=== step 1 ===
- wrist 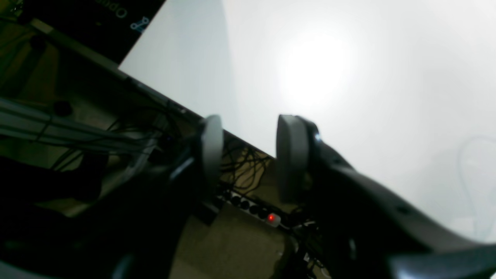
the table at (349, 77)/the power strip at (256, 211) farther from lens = the power strip
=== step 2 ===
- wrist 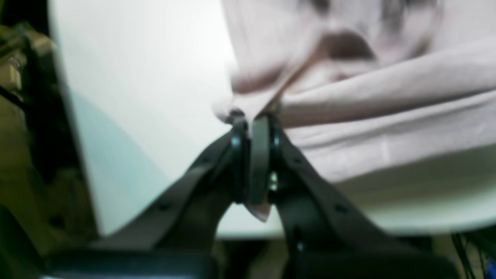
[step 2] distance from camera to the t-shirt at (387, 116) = 15.4 centimetres
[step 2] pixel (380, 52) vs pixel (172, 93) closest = pixel (380, 52)
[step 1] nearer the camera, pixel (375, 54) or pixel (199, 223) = pixel (375, 54)
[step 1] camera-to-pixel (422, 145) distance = 24.7 centimetres
